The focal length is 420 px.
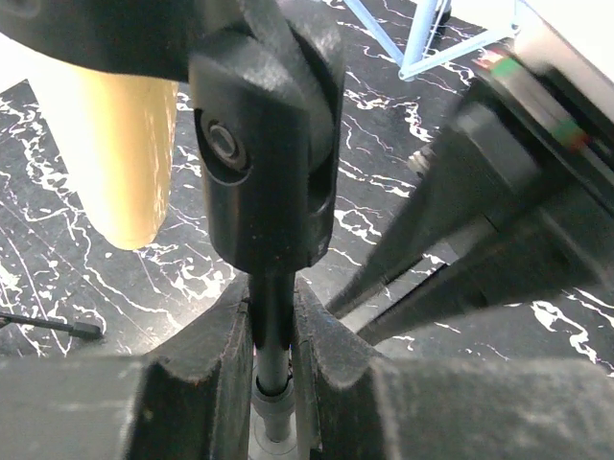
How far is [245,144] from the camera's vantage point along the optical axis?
0.224 feet

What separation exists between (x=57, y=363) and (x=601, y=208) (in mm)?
114

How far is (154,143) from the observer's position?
103 millimetres

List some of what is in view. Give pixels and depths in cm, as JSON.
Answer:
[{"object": "cream mic", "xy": [120, 144], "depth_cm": 9.4}]

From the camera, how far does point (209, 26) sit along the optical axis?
64 millimetres

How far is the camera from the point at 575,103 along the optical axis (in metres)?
0.11

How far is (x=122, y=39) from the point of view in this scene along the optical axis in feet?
0.21

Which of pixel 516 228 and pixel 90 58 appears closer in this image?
pixel 90 58

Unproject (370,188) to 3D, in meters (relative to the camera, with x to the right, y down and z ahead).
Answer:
(0.063, -0.042, 0.423)

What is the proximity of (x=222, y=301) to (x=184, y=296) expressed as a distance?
25.1cm

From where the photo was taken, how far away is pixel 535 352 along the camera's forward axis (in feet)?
1.11

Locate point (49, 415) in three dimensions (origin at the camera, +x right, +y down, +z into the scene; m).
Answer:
(-0.019, 0.014, 0.029)

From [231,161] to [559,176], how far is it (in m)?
0.08

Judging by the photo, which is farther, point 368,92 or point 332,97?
point 368,92

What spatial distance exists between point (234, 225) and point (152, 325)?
0.929ft

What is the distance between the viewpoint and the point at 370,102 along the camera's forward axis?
0.50m

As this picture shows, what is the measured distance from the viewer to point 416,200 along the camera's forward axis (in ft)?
0.44

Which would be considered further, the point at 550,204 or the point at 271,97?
the point at 550,204
